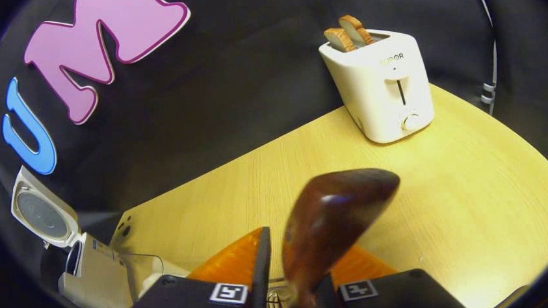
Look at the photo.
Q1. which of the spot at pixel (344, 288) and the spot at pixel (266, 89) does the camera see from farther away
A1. the spot at pixel (266, 89)

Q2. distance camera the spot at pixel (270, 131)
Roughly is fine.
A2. 18in

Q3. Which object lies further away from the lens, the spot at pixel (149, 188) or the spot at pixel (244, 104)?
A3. the spot at pixel (149, 188)

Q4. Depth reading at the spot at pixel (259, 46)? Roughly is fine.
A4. 12in

